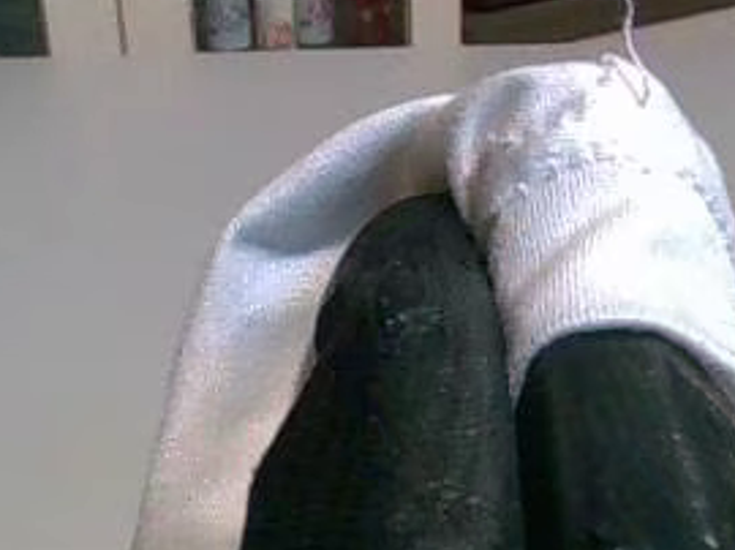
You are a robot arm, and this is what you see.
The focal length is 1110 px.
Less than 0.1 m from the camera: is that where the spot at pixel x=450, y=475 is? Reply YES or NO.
YES
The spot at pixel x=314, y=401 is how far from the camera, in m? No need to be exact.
0.07
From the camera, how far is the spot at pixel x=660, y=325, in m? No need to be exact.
0.07
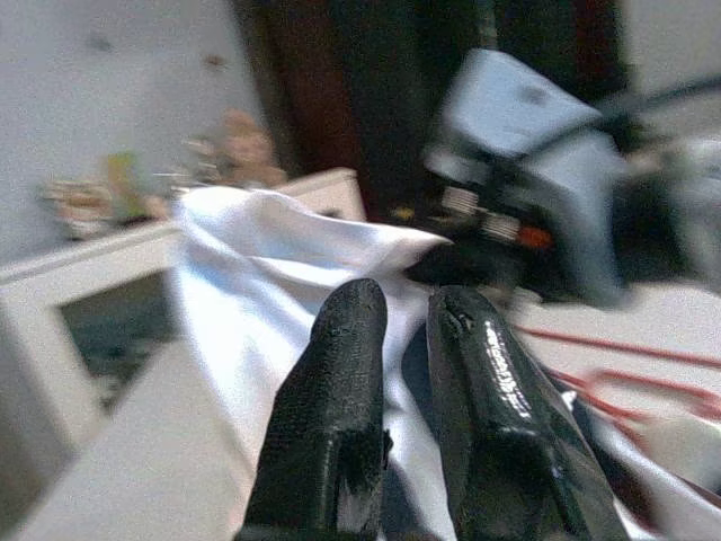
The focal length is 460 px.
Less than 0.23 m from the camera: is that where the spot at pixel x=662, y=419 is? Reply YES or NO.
NO
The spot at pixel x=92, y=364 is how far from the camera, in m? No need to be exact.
0.92
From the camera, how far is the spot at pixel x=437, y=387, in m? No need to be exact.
0.08
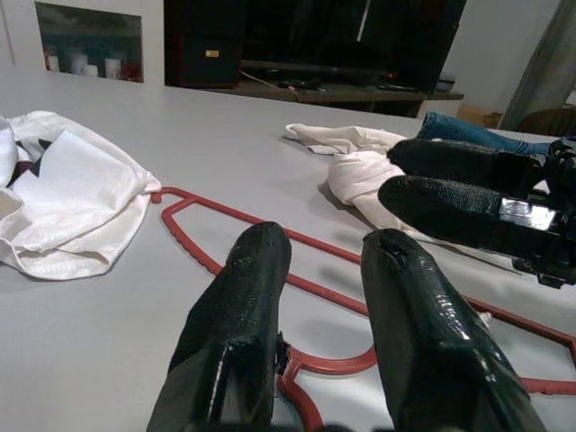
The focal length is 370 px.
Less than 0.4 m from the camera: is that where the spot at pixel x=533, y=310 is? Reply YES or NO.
YES
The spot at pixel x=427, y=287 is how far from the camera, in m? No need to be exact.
0.07
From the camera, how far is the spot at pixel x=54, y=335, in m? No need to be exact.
0.17
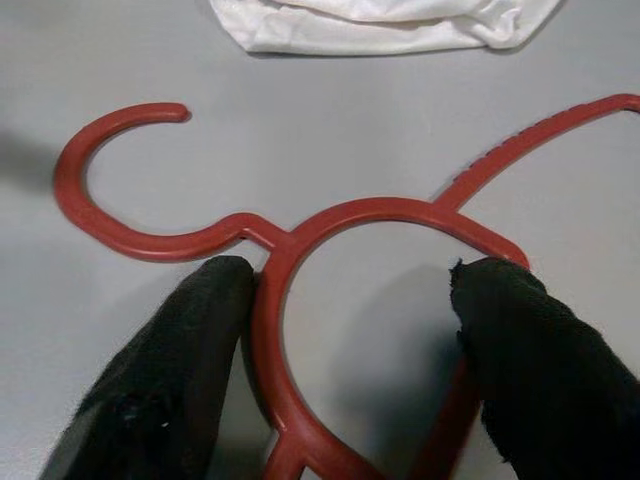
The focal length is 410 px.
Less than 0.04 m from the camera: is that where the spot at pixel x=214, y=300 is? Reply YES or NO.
NO
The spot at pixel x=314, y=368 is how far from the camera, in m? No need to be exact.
0.10
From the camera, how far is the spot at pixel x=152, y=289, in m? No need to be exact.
0.10
